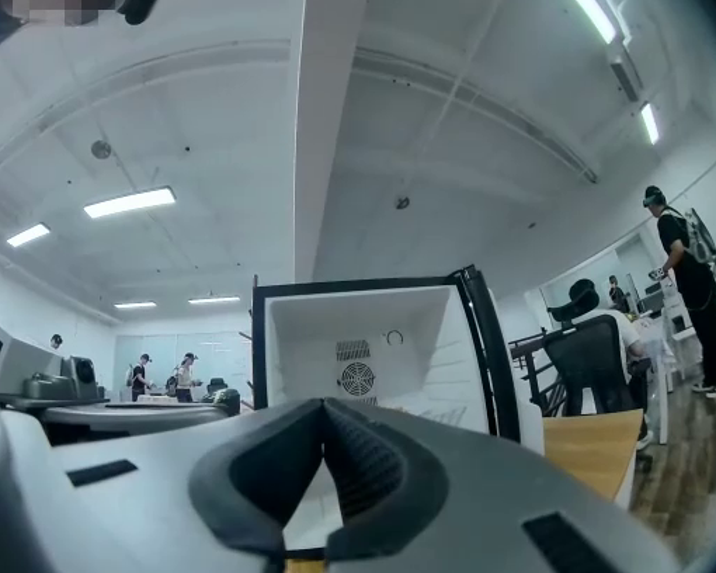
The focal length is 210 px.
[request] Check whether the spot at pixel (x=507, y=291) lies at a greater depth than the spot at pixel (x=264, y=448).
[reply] Yes
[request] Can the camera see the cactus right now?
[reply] No
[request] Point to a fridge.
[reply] (x=295, y=361)
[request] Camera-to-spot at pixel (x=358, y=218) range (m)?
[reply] Roughly 3.16m
